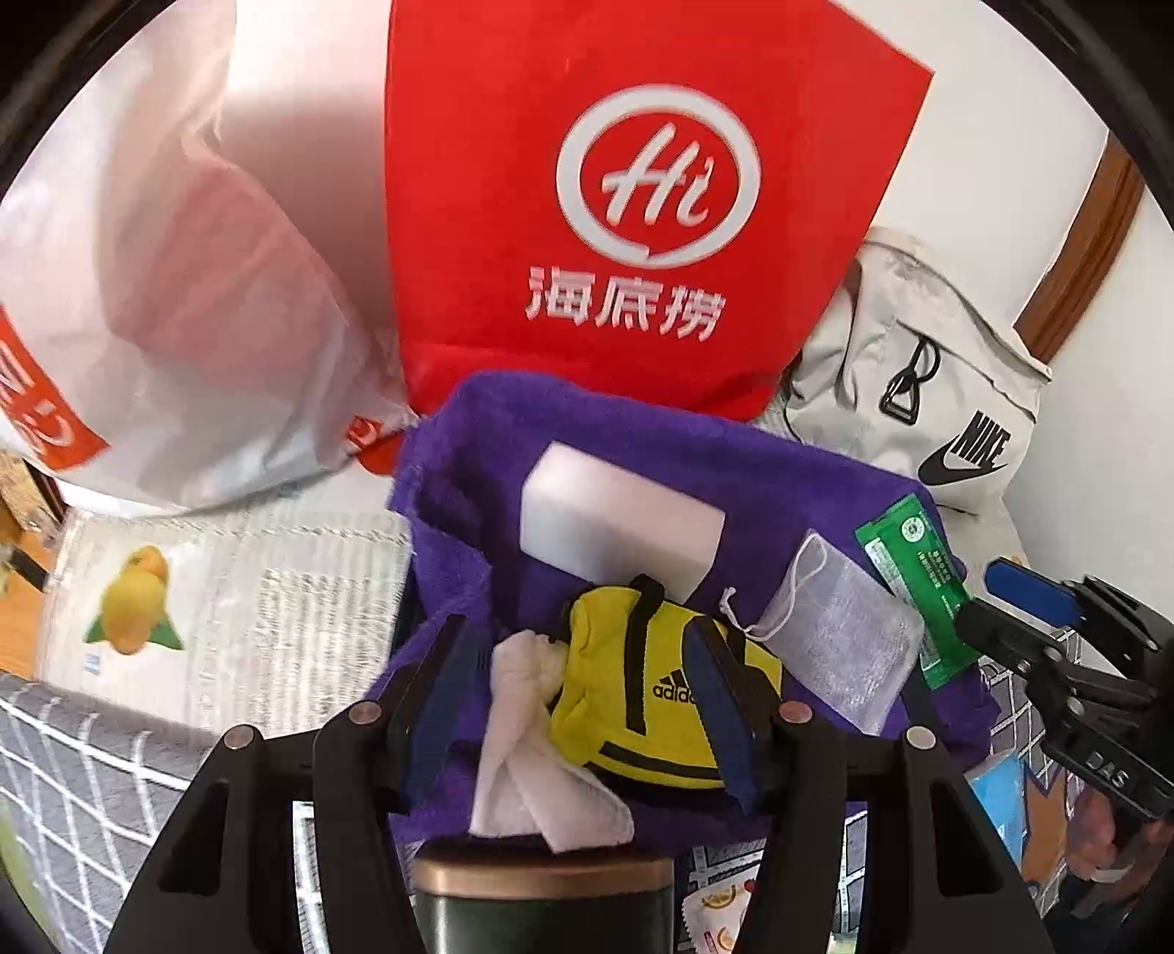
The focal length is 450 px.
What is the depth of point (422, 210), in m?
0.151
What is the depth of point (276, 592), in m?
0.181
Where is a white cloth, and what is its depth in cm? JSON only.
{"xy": [527, 789], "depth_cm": 12.3}
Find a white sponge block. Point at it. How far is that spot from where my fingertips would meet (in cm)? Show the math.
Where the fingertips would meet: pixel (578, 627), depth ≈ 13.1 cm
White sponge block: pixel (596, 521), depth ≈ 17.5 cm
Forward = object depth − fingertip depth = 17.5 − 13.1 = 4.4 cm
Right of the fingertips ≈ 0.7 cm
Down from the fingertips ≈ -3.0 cm
Total distance = √(forward² + right² + down²) = √(4.4² + 0.7² + (-3.0)²) = 5.4 cm
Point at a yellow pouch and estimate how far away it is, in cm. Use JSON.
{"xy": [625, 717], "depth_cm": 14.5}
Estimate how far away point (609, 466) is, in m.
0.187
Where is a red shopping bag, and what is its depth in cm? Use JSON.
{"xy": [633, 197], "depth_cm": 15.2}
